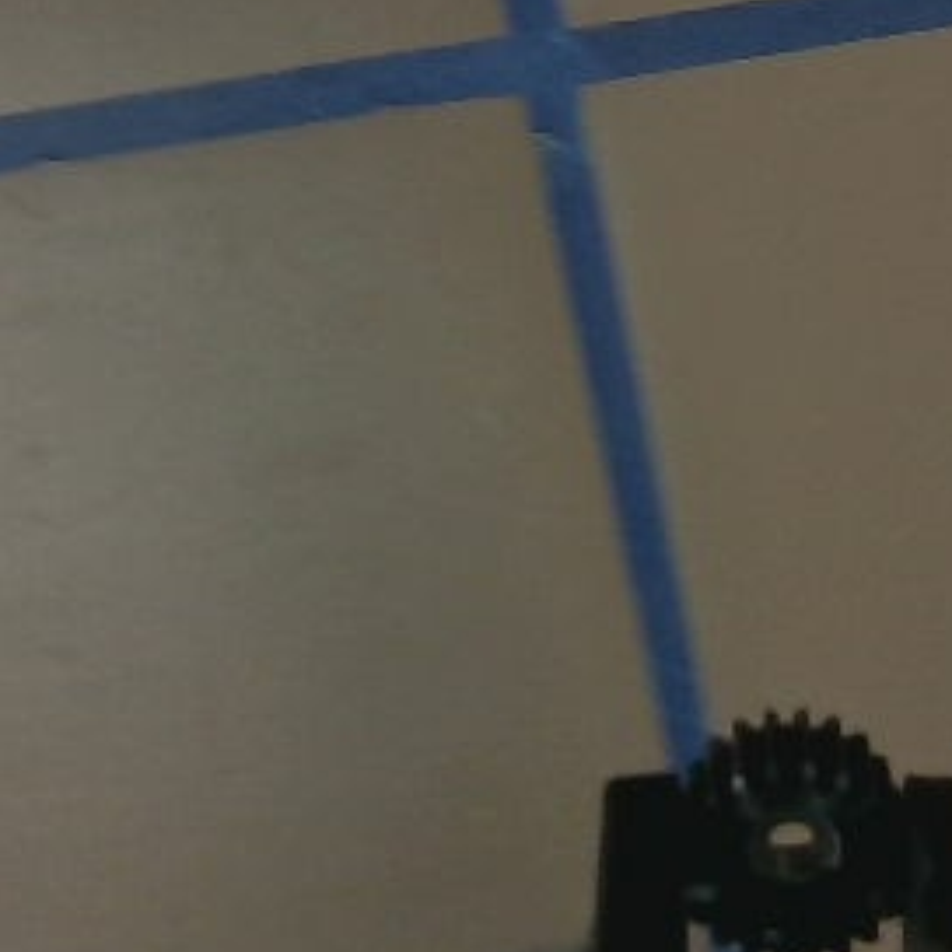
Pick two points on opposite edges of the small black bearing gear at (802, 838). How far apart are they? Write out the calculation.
Actual size ≈ 1.9 cm
Edges: (699, 841), (906, 835)
Size in the image = √((906 − 699)² + (841 − 835)²) = 207 px
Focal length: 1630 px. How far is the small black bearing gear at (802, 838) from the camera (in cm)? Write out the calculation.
Depth = focal length × actual size ÷ size in the image = 1630 × 1.9 ÷ 207 = 15.0 cm
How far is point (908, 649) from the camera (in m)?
0.33
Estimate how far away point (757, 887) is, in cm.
14.8
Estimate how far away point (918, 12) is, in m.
0.28
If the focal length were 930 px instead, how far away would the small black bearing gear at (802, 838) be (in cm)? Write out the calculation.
Depth = focal length × actual size ÷ size in the image = 930 × 1.9 ÷ 207 = 8.5 cm
